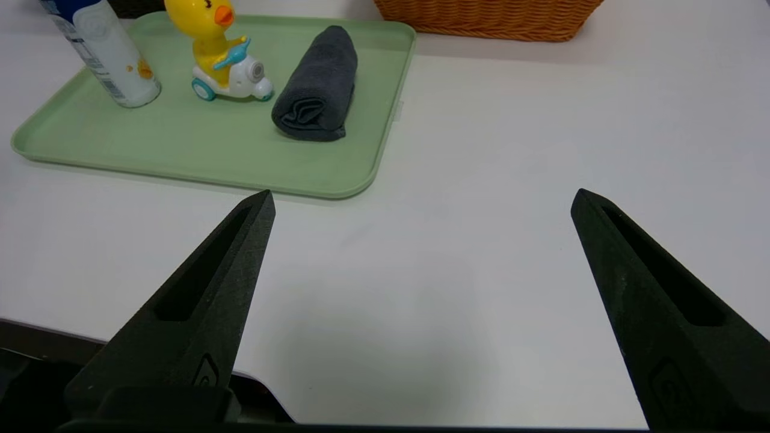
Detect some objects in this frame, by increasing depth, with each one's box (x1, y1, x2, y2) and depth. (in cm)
1. dark gray rolled towel: [272, 26, 358, 141]; 34.6 cm
2. blue and white can: [40, 0, 161, 108]; 35.1 cm
3. green tray: [11, 12, 416, 198]; 38.9 cm

